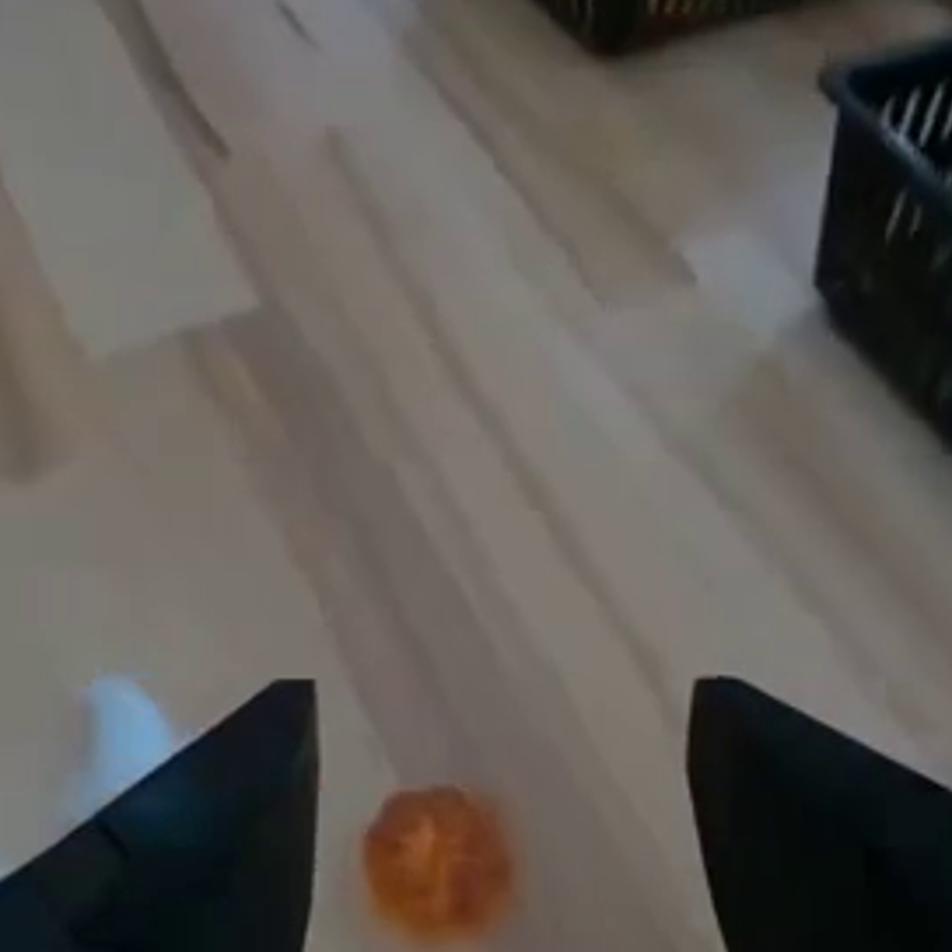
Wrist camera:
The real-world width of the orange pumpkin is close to 2.4 centimeters.
